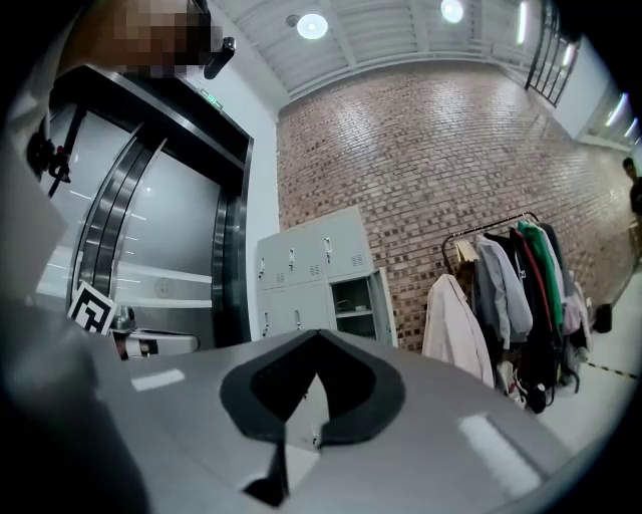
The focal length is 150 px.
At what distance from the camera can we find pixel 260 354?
6.2 cm

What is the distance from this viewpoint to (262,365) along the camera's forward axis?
0.053 m

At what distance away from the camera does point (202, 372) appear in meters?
0.040
